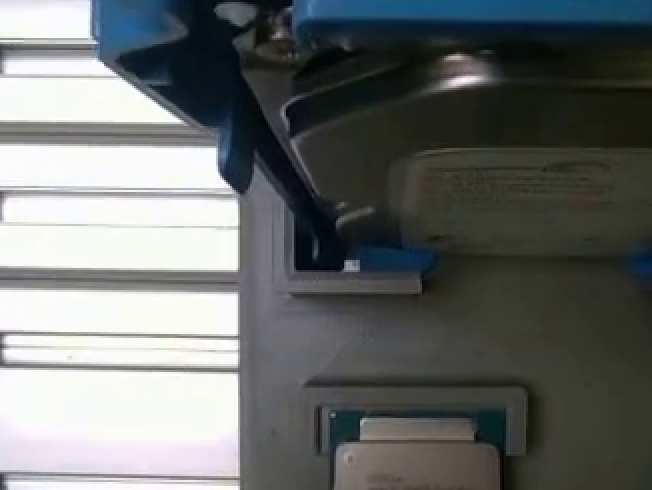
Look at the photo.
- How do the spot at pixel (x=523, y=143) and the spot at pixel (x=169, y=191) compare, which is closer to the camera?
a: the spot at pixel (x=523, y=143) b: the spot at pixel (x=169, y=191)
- a
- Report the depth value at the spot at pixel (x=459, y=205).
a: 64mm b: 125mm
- b
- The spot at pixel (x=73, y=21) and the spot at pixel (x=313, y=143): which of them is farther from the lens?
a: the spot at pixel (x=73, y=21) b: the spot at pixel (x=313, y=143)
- a
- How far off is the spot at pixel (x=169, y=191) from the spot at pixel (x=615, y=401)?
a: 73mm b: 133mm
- b
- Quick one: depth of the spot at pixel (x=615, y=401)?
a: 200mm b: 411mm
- a
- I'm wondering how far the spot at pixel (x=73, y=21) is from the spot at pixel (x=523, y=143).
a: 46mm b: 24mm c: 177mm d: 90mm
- c
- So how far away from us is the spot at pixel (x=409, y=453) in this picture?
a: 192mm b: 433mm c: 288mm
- a
